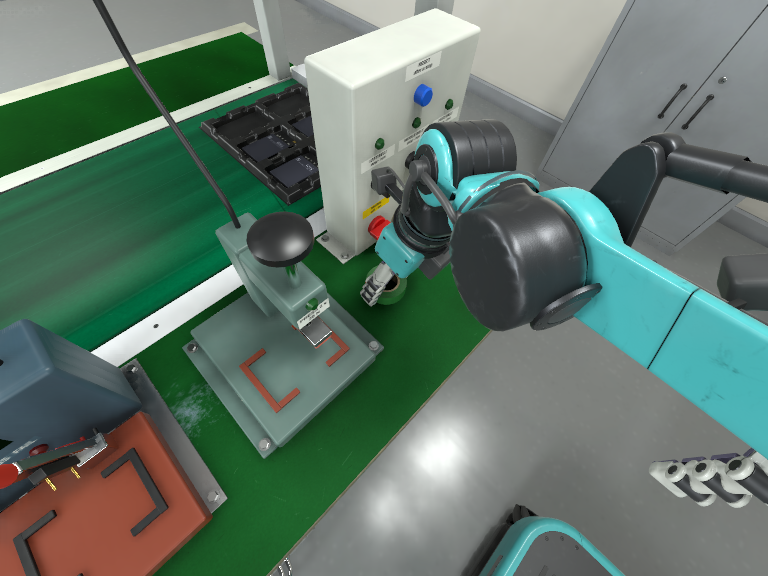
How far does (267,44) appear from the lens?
0.781 m

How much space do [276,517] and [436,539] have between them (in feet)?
2.673

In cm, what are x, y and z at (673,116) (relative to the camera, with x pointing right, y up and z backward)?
(110.5, 65.5, -128.6)

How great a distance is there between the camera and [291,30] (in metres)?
2.647

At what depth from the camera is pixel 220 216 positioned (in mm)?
594

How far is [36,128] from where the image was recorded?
2.282ft

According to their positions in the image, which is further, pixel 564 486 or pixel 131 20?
pixel 131 20

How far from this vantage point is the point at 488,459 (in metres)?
1.091

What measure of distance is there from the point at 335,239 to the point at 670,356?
481 mm

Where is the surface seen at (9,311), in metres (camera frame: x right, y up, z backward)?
(-0.532, -0.033, -0.479)

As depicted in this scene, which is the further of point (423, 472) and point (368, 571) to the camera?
point (423, 472)

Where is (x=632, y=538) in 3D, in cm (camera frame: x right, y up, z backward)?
(73.6, -74.2, -99.8)

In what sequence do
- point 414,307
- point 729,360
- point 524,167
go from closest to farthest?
point 729,360 < point 414,307 < point 524,167

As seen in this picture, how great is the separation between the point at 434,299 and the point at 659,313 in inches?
14.34

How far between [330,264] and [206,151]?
0.387 meters

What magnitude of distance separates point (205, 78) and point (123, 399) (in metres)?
0.795

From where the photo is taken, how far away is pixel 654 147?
0.611ft

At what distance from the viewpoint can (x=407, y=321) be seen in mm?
503

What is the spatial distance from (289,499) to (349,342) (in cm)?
19.1

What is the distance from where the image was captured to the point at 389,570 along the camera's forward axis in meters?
0.930

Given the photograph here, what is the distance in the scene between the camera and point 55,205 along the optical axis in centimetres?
58.8

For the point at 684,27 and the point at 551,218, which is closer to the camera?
the point at 551,218

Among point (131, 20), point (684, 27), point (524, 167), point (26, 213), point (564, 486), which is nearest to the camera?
point (26, 213)
